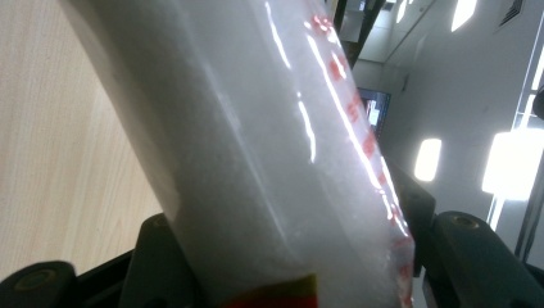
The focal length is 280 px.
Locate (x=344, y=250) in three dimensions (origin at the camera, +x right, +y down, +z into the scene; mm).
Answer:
(16, 21, 61)

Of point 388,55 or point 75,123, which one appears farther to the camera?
point 388,55

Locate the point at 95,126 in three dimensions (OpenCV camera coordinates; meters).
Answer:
(-0.147, -0.023, 0.232)

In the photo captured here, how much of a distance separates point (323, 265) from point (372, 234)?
0.043 ft

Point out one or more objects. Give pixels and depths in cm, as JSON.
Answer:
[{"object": "bag", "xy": [270, 159], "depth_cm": 5.7}]

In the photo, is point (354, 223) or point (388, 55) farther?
point (388, 55)

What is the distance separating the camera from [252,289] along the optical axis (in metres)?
0.060

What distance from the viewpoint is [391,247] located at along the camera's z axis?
0.065m

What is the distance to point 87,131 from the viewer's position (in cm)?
22.6

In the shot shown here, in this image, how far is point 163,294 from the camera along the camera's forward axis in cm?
5.6

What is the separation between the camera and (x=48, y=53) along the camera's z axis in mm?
186

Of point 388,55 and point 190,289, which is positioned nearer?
point 190,289

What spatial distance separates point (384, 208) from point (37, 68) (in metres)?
0.226

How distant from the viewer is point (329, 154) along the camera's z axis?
5.9cm

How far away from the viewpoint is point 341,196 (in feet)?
0.199

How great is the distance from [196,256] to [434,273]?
0.057 m

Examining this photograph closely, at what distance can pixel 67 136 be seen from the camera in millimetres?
210
